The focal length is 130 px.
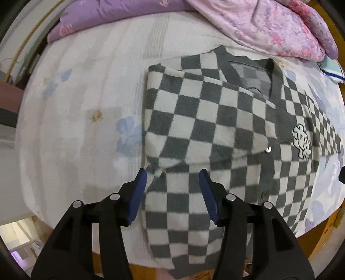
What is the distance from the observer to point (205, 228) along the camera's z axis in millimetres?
262

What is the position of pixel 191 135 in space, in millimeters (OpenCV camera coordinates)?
(40, -9, 275)

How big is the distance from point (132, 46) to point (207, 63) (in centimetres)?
23.8

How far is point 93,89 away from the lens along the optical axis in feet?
1.027

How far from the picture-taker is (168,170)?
275 mm

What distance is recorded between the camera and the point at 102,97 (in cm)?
30.6

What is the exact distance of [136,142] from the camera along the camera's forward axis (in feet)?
0.939

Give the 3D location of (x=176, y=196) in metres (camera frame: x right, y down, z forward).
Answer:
(0.009, 0.125, 0.272)

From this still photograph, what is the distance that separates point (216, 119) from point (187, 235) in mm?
287

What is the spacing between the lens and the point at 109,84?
12.26 inches

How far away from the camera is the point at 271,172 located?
0.268m

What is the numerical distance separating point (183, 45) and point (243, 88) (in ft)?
0.687

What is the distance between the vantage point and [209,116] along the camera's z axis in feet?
0.914

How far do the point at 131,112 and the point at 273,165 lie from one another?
39.1cm
